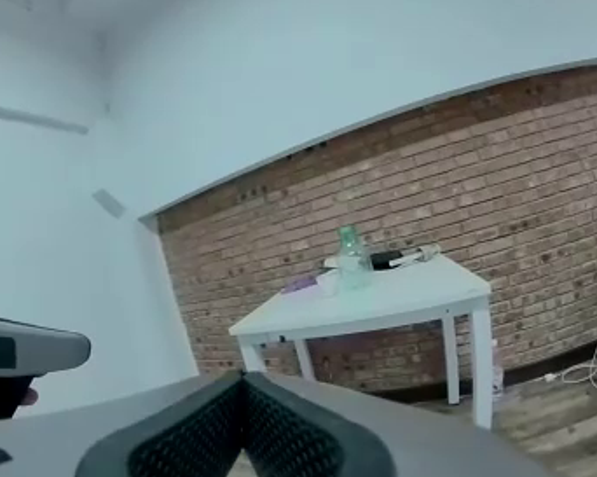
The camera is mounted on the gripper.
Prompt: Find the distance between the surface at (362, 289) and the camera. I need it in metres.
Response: It's 0.94 m away.

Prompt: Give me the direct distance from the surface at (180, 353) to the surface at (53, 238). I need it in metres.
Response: The distance is about 1.09 m.

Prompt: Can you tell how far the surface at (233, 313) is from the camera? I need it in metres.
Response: The depth is 1.50 m.

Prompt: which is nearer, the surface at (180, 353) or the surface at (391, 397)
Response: The nearer one is the surface at (391, 397).

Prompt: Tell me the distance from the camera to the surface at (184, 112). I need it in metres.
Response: Roughly 1.35 m.

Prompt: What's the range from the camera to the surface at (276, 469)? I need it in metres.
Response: Around 0.08 m.

